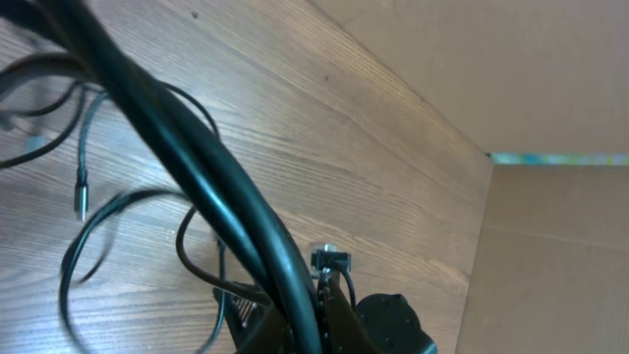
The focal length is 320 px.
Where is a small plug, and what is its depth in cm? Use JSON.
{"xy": [82, 190], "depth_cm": 39.1}
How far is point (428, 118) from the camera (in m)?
0.83
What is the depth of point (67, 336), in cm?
38.9
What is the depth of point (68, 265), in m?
0.39
